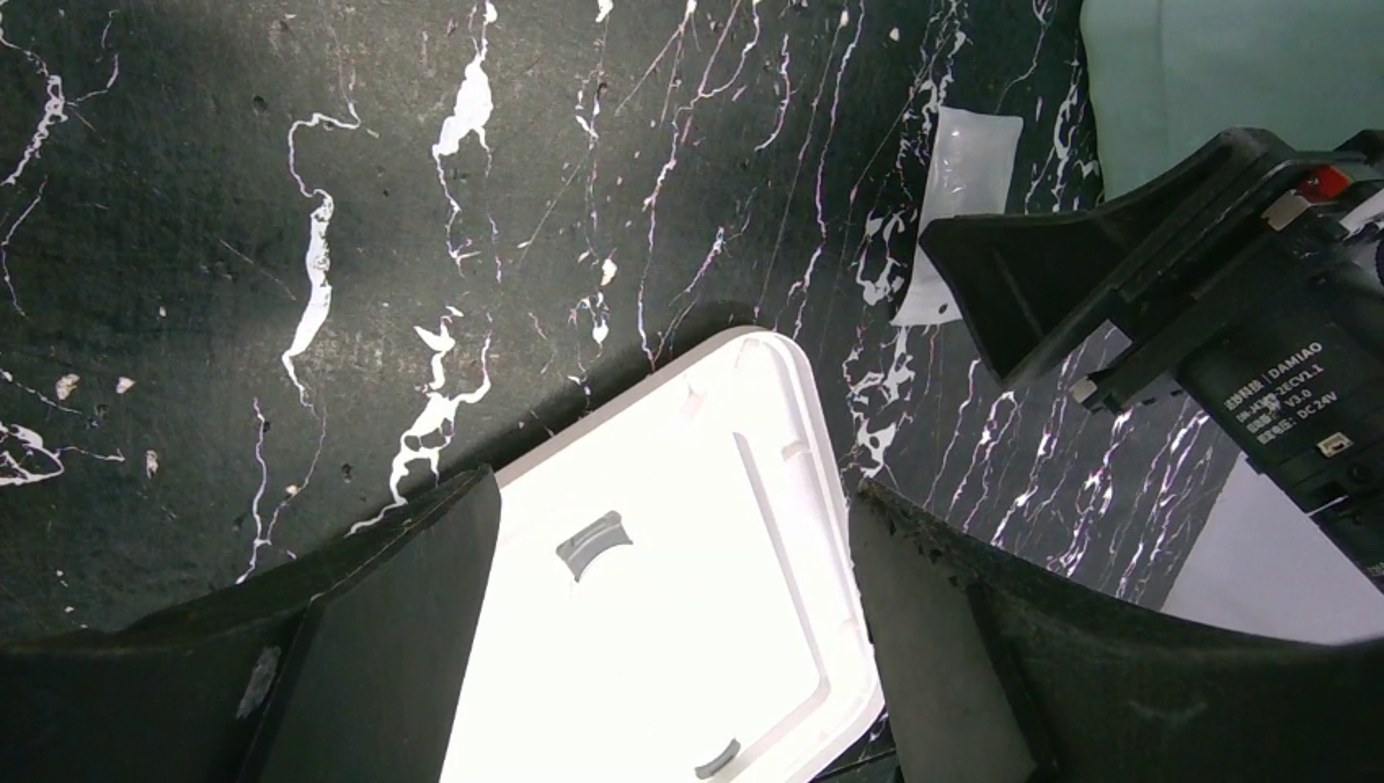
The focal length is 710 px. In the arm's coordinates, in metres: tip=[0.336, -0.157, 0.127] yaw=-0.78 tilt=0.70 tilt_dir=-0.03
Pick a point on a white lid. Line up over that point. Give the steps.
White lid: pixel (669, 667)
Spot straight below the gripper: (500, 335)
Offset right in the image: about 0.063 m
Offset up in the image: about -0.177 m
Image right, in the arm's axes = (cos(yaw), sin(yaw)) = (cos(-0.78), sin(-0.78)) = (0.711, -0.703)
Image up, in the arm's axes = (-sin(yaw), cos(yaw)) = (0.703, 0.711)
Move = offset right * image right + offset up * image up = 0.063 * (0.711, -0.703) + (-0.177) * (0.703, 0.711) = (-0.080, -0.170) m
Target = tip + move = (0.336, -0.157) + (-0.080, -0.170) = (0.256, -0.327) m
Length of the move = sqrt((-0.080)^2 + (-0.170)^2) = 0.188 m
Lined up to begin with (within 0.02 m)? 0.188 >= 0.02, so no
